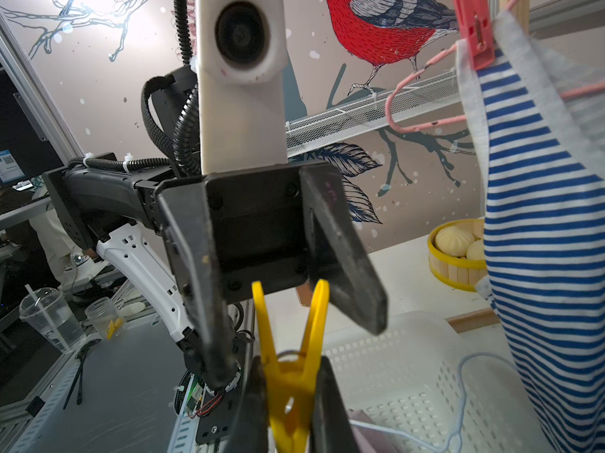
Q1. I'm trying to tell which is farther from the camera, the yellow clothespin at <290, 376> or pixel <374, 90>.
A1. Pixel <374, 90>.

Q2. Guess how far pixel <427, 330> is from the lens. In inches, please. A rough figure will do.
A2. 15 inches.

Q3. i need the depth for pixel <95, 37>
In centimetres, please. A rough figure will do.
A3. 51 centimetres.

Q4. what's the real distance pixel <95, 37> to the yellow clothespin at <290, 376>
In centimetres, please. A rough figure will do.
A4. 75 centimetres.

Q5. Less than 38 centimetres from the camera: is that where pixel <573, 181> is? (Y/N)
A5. Y.

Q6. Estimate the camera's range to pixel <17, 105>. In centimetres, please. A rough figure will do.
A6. 59 centimetres.

